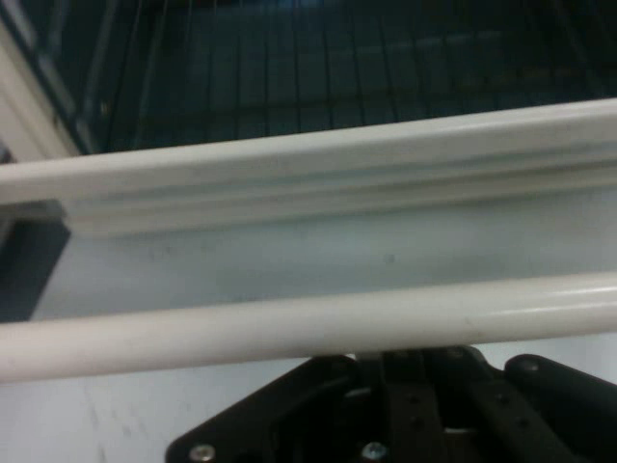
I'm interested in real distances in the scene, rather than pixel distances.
The point at x=530, y=383 lies at a distance from the point at x=576, y=422 of about 1 centimeter.
Out of the point at x=530, y=383 and the point at x=493, y=409, closest to the camera is the point at x=493, y=409.
The estimated depth of the point at x=210, y=431 from the camera is 11 centimeters.
Straight-line distance, the point at x=493, y=409 to the point at x=210, y=431: 5 centimeters.
Relative to the camera, the point at x=576, y=422 sits at a depth of 12 centimeters.
